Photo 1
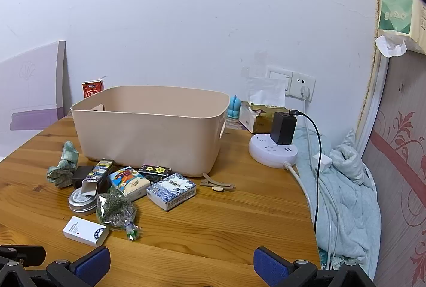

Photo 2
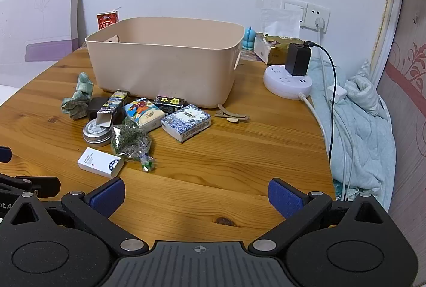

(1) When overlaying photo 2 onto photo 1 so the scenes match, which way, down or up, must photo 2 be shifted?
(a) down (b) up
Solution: (a)
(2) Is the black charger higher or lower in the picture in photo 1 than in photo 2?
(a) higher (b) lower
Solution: (b)
